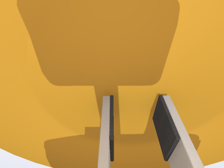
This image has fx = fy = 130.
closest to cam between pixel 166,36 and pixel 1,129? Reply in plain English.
It looks like pixel 166,36 is nearer.
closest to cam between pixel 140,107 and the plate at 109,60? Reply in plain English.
It looks like the plate at 109,60 is nearer.
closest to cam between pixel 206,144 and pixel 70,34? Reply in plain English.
It looks like pixel 70,34 is nearer.
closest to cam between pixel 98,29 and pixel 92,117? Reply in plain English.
It looks like pixel 98,29 is nearer.
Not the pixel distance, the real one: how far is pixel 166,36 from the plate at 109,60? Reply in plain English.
0.030 m
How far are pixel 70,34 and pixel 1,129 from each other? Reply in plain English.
My estimate is 0.085 m.
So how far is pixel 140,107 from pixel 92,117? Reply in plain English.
I'd say 0.036 m.
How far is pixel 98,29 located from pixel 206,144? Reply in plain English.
Close to 0.127 m.
